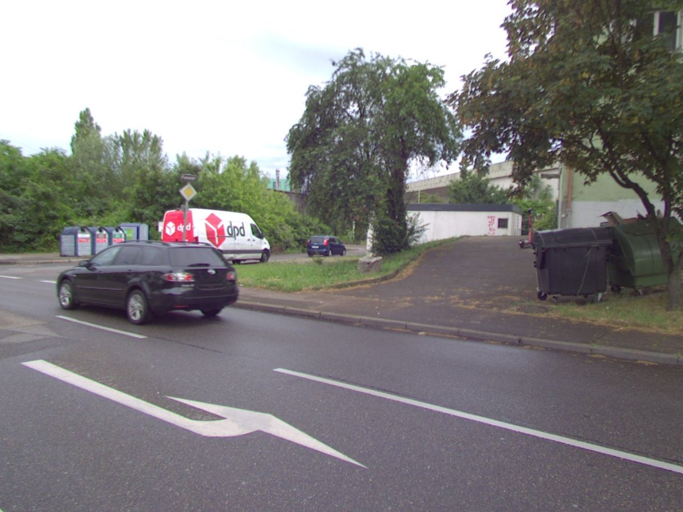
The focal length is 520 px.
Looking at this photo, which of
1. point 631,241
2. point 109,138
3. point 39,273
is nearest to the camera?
point 631,241

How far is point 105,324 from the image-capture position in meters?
9.32

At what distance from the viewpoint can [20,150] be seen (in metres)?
44.3

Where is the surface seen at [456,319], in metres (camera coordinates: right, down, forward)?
(2.01, 1.08, 9.17)

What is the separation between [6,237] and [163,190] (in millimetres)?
10741

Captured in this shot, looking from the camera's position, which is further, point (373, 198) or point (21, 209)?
point (21, 209)

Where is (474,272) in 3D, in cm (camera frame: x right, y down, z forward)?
(358, 42, 1404)

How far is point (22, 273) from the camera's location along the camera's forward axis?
2108 centimetres

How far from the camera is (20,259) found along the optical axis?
102 feet

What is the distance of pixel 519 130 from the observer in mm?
8685

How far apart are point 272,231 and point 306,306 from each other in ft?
112

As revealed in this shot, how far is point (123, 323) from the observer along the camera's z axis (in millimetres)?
9473

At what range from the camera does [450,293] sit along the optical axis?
12.0 metres

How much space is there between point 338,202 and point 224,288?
27.6 ft

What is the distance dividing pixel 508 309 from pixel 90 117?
5538 centimetres

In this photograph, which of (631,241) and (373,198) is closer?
(631,241)

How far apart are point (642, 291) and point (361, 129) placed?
32.7 ft

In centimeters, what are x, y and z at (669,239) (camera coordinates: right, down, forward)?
(571, -29, 903)

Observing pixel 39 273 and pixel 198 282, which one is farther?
pixel 39 273

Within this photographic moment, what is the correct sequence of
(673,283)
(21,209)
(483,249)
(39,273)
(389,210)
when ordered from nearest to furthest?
(673,283)
(483,249)
(389,210)
(39,273)
(21,209)

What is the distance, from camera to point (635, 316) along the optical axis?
871 centimetres

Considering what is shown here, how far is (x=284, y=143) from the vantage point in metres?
18.6

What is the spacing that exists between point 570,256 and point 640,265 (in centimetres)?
122
